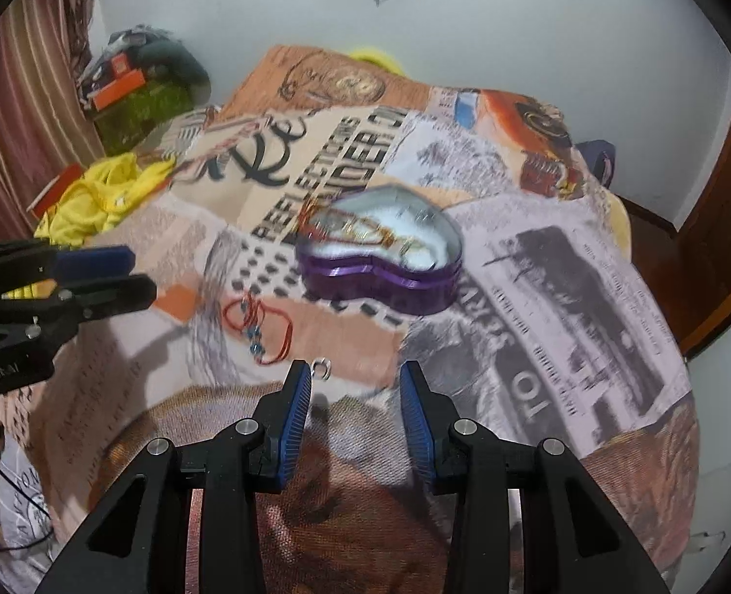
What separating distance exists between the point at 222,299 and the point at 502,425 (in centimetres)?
17.7

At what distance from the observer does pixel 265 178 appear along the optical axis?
27.0cm

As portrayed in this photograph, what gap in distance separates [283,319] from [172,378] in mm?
74

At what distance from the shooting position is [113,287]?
9.9cm

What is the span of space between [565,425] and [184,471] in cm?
16.5

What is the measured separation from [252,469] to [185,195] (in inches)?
9.67

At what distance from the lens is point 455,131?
33.1cm

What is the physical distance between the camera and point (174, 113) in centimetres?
116.6

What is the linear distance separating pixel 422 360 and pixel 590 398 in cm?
10.3

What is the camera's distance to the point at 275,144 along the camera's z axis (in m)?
0.301

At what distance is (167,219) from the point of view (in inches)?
7.68

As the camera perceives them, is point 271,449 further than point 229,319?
No

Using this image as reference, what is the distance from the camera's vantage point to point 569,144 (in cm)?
47.5

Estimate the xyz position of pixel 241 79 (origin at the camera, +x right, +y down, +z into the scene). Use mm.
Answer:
(-648, -1169, 1192)

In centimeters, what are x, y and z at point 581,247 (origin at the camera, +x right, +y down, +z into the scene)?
(19.1, -4.4, 21.3)

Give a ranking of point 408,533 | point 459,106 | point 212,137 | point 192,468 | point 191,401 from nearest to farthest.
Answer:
point 192,468 → point 408,533 → point 191,401 → point 212,137 → point 459,106

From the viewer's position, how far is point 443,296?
0.167m

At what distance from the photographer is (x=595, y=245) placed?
217 millimetres

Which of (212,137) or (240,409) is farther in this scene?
(212,137)

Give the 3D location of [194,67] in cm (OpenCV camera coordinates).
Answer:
(-88.5, -122.4, 104.6)

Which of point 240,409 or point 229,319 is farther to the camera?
point 229,319

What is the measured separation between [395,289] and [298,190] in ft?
0.521

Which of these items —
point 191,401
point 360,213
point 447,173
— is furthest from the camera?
point 447,173
